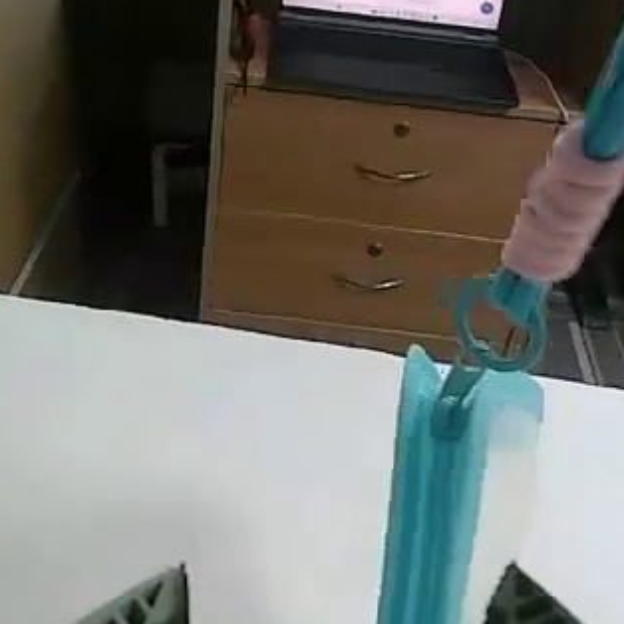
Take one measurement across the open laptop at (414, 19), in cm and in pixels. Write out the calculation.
Actual span ≈ 36.3 cm
Edges: (279, 19), (497, 19)
Span in pixels = 497 - 279 = 218 px
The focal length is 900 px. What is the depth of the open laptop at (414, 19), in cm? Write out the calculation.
Distance = focal length * actual span / span in pixels = 900 * 36.3 / 218 = 149.9 cm
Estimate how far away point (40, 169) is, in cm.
163.9
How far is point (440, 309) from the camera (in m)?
1.557
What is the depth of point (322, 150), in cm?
139.2
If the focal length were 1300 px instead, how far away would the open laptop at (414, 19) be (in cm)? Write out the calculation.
Distance = focal length * actual span / span in pixels = 1300 * 36.3 / 218 = 216.5 cm
